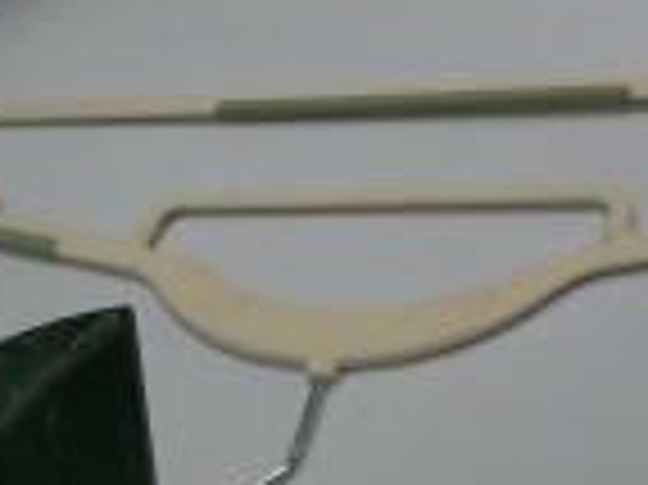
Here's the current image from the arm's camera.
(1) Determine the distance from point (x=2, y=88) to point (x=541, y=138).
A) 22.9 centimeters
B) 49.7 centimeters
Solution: A)
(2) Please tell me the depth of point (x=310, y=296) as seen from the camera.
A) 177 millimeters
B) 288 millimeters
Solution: B)
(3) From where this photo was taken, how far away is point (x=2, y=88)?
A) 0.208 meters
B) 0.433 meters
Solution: B)
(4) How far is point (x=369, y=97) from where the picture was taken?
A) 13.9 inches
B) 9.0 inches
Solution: A)
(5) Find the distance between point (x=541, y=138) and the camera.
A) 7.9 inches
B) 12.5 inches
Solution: B)
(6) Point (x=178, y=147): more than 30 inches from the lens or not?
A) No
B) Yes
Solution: A)
